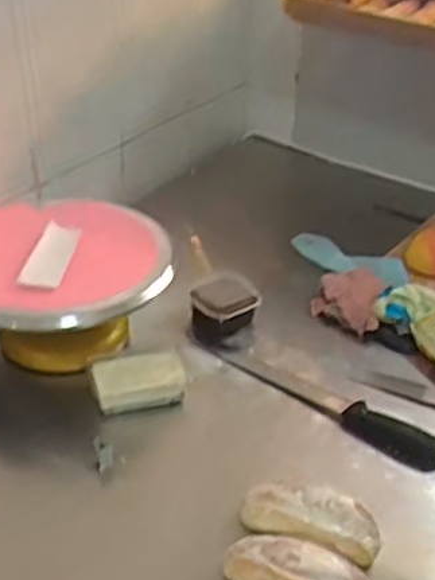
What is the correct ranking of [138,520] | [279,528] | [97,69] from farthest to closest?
1. [97,69]
2. [138,520]
3. [279,528]

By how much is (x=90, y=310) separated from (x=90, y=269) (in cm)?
6.0

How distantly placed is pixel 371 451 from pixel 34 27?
0.71 m

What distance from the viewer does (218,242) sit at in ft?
4.43

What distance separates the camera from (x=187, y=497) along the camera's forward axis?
84.9 cm

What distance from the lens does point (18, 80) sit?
106.7cm

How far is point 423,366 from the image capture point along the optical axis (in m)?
1.00

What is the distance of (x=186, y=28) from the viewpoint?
1329mm

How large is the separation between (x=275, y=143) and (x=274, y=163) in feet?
0.14

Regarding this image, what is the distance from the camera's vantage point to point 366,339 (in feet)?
3.44

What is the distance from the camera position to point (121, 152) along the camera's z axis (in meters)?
1.30

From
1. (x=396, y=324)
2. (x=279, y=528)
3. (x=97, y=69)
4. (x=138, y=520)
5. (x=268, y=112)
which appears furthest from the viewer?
(x=268, y=112)

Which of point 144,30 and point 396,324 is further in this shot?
point 144,30

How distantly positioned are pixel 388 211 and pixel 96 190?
0.56 m

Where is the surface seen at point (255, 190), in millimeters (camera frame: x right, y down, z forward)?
(82, -210, 1649)

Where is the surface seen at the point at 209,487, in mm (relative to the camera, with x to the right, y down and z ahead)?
(-10, 232, 859)

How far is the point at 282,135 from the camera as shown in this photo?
1.57 m

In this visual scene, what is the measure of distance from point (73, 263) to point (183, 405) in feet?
0.73

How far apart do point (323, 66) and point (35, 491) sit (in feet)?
3.67

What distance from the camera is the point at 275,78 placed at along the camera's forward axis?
1518mm

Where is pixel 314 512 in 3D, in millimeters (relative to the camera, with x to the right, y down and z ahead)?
(96, 219, 718)

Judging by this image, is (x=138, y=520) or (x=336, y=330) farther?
(x=336, y=330)

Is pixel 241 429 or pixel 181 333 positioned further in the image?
pixel 181 333
